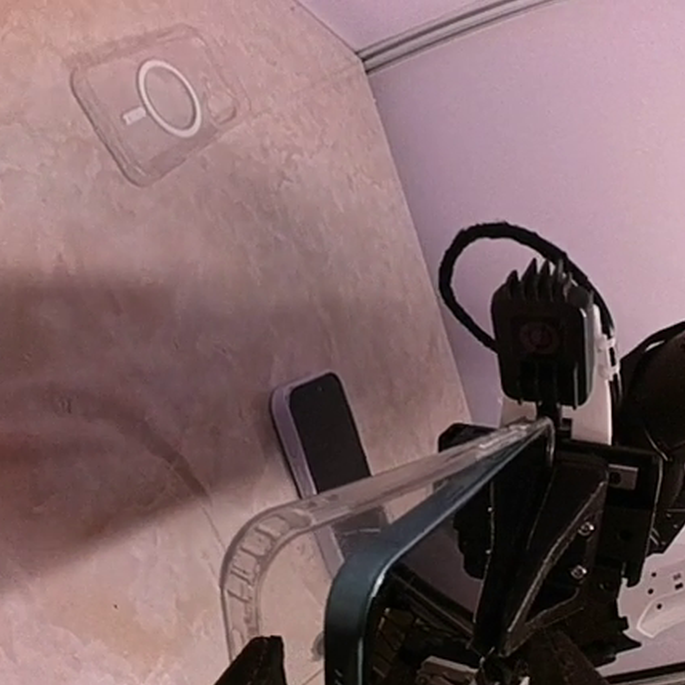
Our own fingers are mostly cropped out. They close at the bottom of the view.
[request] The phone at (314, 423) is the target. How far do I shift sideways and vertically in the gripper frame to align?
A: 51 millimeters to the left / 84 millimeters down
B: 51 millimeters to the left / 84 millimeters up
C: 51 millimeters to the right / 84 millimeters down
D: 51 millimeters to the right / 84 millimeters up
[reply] A
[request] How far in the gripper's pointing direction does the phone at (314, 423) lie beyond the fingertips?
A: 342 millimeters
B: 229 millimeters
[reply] B
